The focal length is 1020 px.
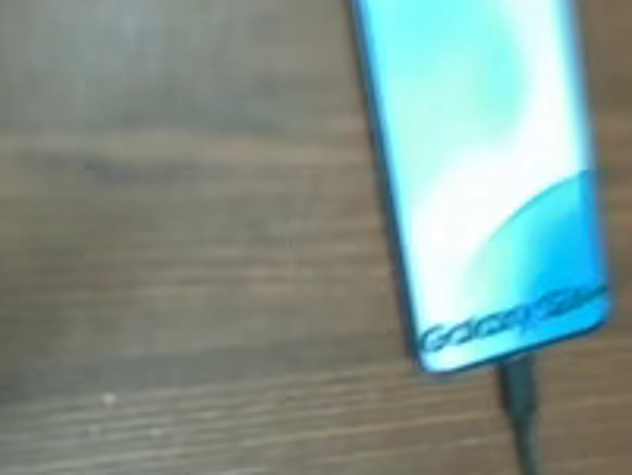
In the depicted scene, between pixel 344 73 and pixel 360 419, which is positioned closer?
pixel 344 73

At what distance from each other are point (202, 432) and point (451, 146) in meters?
0.12

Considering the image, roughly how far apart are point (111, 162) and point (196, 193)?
1.12 inches

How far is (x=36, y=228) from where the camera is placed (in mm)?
307

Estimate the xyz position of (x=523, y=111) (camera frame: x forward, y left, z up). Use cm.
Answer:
(34.6, -7.0, 4.3)

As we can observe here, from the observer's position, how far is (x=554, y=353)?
0.38 meters

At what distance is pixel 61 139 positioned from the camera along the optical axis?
0.999 ft

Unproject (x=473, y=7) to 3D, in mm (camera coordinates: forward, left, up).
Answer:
(333, -52, 76)

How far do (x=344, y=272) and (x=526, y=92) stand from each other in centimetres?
8.6

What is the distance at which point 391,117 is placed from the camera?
33.1 centimetres

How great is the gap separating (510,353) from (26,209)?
17.1 cm

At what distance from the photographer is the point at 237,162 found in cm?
32.4

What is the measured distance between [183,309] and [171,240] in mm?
23

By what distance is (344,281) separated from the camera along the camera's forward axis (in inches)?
13.50

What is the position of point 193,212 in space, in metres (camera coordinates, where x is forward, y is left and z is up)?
(0.322, 0.039, 0.008)

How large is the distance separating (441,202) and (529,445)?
9.9 cm

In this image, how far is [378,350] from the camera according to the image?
35.1 cm

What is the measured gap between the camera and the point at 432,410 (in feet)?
1.19

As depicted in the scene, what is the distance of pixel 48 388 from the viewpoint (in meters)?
0.32
